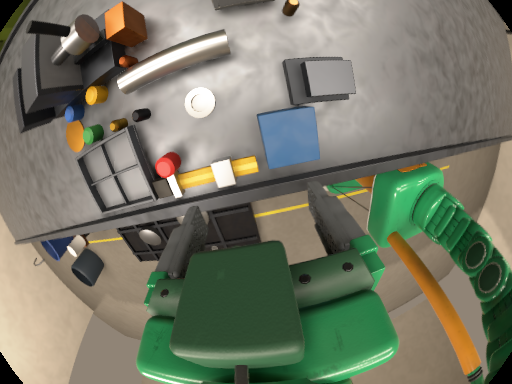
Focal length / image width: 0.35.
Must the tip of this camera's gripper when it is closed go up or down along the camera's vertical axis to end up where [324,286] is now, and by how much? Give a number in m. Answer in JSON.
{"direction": "down", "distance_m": 0.021}

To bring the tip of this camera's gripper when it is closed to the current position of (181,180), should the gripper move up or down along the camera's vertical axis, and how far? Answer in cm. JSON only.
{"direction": "up", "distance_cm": 3.9}

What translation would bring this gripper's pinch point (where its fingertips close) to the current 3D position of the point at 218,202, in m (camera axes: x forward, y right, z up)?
(0.229, -0.080, -0.009)

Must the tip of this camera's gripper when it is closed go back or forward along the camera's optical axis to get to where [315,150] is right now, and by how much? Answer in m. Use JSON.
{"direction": "forward", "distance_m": 0.158}

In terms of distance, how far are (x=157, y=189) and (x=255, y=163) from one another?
230 millimetres

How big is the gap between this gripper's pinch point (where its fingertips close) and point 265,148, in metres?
0.179

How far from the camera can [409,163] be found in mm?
361

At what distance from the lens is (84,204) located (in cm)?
40.5

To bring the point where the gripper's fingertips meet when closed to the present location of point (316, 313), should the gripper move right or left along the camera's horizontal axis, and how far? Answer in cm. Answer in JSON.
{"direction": "right", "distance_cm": 2.1}

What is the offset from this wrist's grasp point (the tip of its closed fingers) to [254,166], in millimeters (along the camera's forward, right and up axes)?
(214, -2, 66)

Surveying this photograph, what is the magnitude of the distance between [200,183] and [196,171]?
0.029 meters

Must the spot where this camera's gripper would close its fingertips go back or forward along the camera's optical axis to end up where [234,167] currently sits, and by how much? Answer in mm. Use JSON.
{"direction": "forward", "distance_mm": 213}

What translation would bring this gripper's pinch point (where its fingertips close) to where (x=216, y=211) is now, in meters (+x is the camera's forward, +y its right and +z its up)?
(1.216, -0.303, -0.137)

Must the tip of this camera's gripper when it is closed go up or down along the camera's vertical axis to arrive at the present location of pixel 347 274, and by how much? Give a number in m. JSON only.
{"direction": "down", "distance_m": 0.018}

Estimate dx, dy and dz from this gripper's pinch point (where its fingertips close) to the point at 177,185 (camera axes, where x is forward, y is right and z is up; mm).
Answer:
(210, -168, 27)

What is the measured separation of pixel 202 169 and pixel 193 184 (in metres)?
0.043

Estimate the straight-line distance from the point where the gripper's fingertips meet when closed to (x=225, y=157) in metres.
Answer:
0.232

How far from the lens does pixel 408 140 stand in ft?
1.183

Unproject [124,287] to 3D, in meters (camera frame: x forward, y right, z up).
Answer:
(2.074, -2.090, -1.518)

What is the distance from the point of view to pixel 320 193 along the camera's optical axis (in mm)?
128
